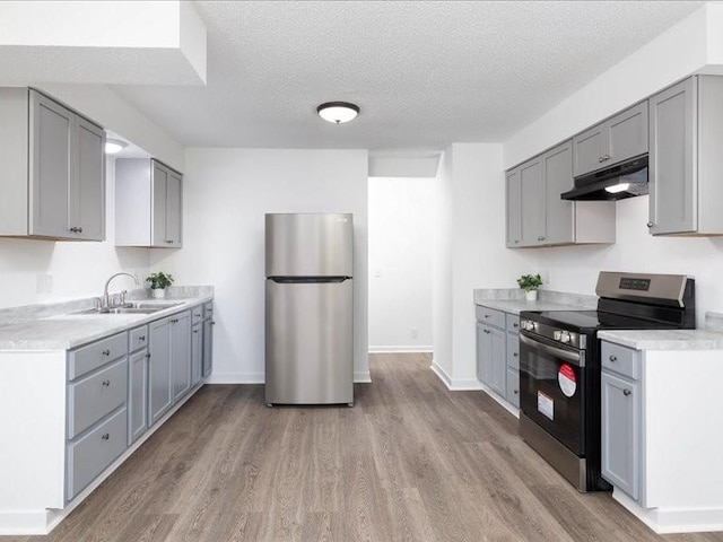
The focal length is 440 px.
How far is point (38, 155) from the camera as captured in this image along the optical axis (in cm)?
226

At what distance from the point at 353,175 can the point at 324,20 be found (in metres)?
2.40

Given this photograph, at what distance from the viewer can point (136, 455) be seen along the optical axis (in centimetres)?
282

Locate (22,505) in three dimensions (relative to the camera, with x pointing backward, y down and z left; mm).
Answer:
(-2025, 1077, 1560)

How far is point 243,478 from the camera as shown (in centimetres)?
254

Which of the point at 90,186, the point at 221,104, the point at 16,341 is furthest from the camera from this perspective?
the point at 221,104

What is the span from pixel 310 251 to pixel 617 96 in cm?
243

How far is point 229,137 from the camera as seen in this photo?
4113 mm

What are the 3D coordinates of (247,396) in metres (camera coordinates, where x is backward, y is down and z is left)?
(-4.09, 1.17, 1.05)

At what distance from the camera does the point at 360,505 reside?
2.25 metres

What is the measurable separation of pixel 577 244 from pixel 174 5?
304 centimetres

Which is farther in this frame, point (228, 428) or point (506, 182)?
point (506, 182)

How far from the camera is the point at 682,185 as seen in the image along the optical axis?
216cm

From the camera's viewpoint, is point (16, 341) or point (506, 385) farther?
point (506, 385)

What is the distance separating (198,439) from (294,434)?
66 centimetres

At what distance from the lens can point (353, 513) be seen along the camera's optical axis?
2.18 meters

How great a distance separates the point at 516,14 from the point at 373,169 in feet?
9.47

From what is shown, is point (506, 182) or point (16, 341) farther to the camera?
point (506, 182)

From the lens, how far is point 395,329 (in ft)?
20.4

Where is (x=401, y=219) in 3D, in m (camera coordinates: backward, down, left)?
(-6.24, -0.73, -0.57)

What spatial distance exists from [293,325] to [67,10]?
2.56 meters

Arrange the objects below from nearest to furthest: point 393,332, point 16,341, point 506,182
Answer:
point 16,341, point 506,182, point 393,332

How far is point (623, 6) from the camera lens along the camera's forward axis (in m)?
2.04
